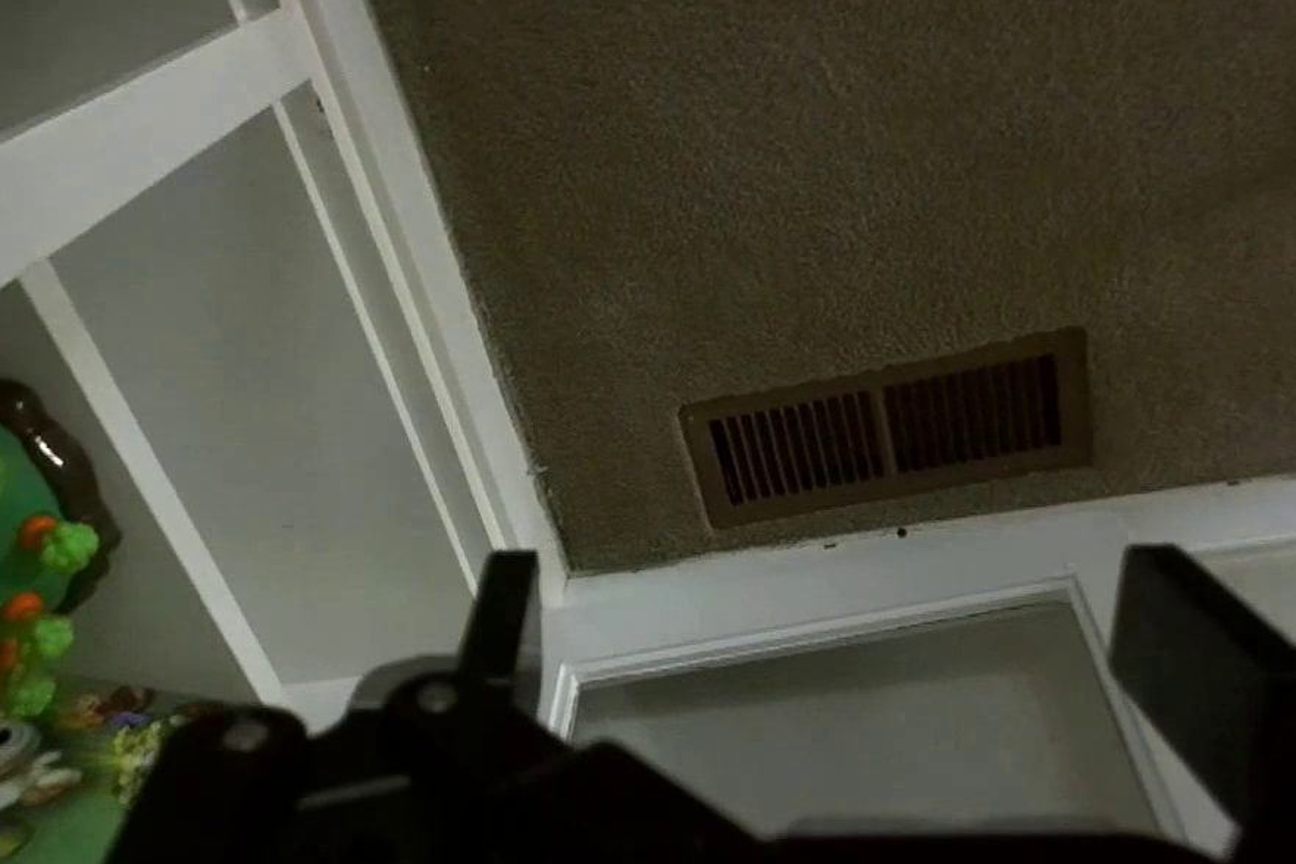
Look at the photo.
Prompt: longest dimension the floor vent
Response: Approx. 331 millimeters.

